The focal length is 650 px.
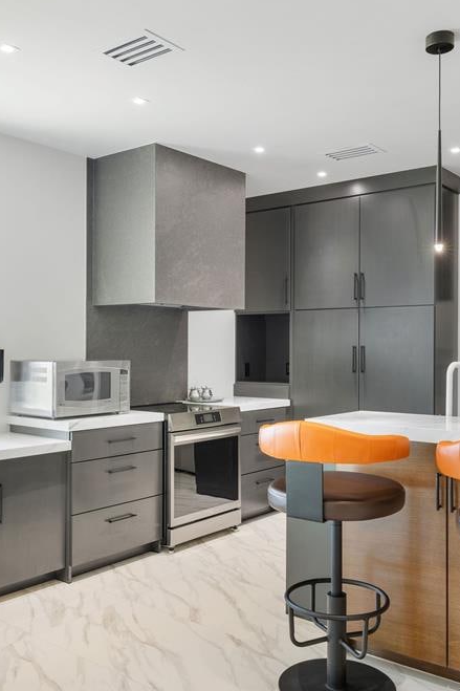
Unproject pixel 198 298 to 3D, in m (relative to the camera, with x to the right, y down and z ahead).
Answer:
(-0.21, -0.31, 4.30)

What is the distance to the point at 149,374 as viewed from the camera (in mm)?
4692

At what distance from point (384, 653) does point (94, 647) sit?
3.87 ft

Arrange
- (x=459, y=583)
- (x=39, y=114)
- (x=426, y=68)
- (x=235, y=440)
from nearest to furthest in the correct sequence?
1. (x=459, y=583)
2. (x=426, y=68)
3. (x=39, y=114)
4. (x=235, y=440)

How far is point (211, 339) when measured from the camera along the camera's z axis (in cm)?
534

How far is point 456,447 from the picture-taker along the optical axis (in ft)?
6.11

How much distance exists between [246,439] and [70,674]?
2423 millimetres

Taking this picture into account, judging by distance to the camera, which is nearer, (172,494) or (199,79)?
(199,79)

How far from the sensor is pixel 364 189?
4842 millimetres

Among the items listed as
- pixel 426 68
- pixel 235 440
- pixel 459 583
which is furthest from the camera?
pixel 235 440

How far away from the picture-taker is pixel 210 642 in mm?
2727

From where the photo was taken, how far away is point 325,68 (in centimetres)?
293

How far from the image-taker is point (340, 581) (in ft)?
7.24

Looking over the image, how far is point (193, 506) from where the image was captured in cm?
413

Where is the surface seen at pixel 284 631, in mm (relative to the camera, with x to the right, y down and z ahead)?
(238, 1251, 2807)

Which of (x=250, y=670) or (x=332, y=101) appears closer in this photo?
(x=250, y=670)

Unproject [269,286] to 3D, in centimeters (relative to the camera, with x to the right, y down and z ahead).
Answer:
(33, -49, 539)

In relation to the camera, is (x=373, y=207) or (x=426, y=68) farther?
(x=373, y=207)

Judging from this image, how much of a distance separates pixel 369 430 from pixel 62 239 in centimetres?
257

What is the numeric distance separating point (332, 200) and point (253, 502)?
238 centimetres

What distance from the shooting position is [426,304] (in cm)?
451

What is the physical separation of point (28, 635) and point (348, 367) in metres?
2.99

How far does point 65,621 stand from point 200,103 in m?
2.61
